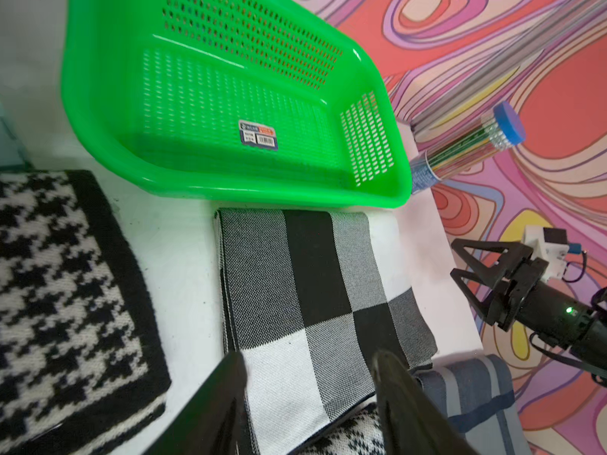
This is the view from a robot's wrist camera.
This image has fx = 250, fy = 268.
Depth reading at the small houndstooth scarf at pixel <33, 283>, in m? Digits only.
Answer:
0.165
What's the depth to the surface at <385, 301>, in m? Digits only.
Answer:
0.371
Less than 0.1 metres from the camera: is that where the surface at <19, 320> is?
Answer:
no
What's the distance from my viewpoint to the surface at <523, 103>, in m? Digits only.
Answer:
0.522
If I'm looking through this camera, how far away is the surface at <55, 142>, in m? Digits only.
Answer:
0.228
From the surface at <385, 301>, how far is the small houndstooth scarf at pixel <33, 283>, in m? Digits only.
Answer:
0.363
For this image, determine the depth of the surface at <521, 226>. Answer in m. Digits only.
Answer:
0.526
